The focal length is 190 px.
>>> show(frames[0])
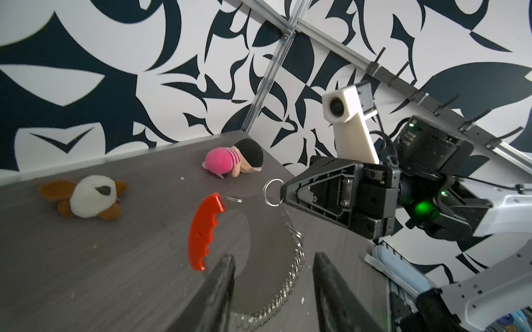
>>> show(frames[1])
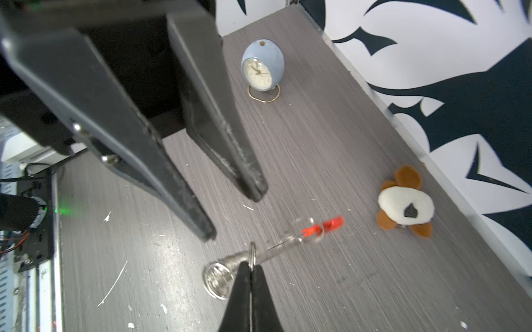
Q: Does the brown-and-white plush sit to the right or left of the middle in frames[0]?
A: Left
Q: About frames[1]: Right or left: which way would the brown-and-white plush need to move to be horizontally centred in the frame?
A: Left
